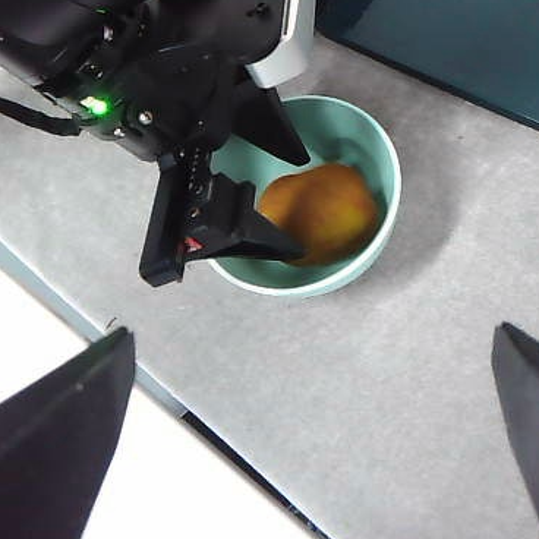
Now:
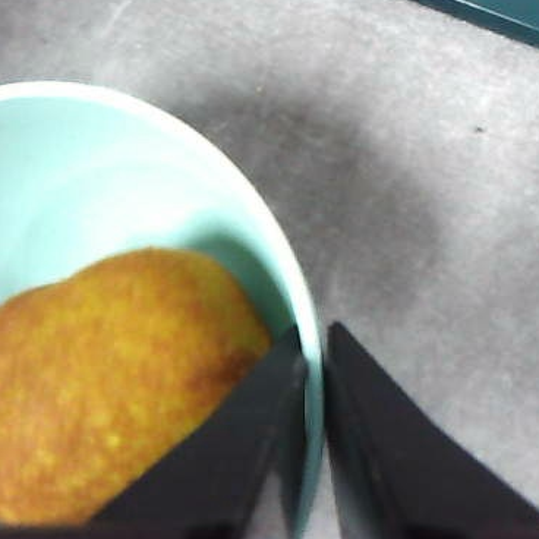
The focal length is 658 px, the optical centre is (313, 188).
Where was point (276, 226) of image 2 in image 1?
[382, 132]
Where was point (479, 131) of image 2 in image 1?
[460, 136]
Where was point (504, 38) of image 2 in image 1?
[474, 103]
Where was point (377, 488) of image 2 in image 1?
on the gripper
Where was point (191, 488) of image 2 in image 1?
on the gripper
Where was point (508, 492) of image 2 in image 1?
on the gripper
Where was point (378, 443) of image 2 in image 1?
on the gripper
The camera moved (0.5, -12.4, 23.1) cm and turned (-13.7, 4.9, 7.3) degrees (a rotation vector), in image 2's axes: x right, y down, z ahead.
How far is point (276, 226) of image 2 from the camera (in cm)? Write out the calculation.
In image 1: (382, 132)
Lens distortion: small
With the camera's turn undone = (382, 132) rotated by (13.7, -4.9, -7.3) degrees = (309, -37)
Shift in y = -37 - 226 = -263 px
Pixels from centre = -37 - 188 = -225 px
Depth = (focal length * move down - pixels from centre * move ahead) / shift = (658 * (-12.4) - (-225) * 23.1) / (-263) = (-8159.2 - (-5197.5)) / (-263) = -2961.7 / (-263) = 11.3 cm
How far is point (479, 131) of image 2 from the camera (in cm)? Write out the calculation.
In image 1: (460, 136)
Lens distortion: small
With the camera's turn undone = (460, 136) rotated by (13.7, -4.9, -7.3) degrees = (390, -42)
Shift in y = -42 - 131 = -173 px
Pixels from centre = -42 - 188 = -230 px
Depth = (focal length * move down - pixels from centre * move ahead) / shift = (658 * (-12.4) - (-230) * 23.1) / (-173) = (-8159.2 - (-5313)) / (-173) = -2846.2 / (-173) = 16.5 cm
